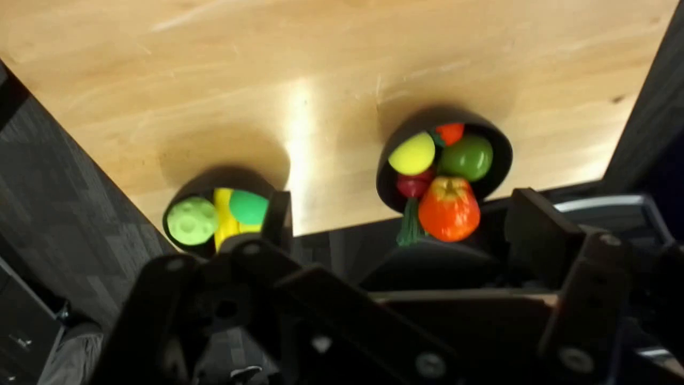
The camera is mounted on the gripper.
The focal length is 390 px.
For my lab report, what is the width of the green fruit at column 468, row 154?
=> Approx. 0.060 m
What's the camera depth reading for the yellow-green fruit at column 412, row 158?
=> Approx. 0.478 m
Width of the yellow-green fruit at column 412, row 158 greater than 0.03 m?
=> Yes
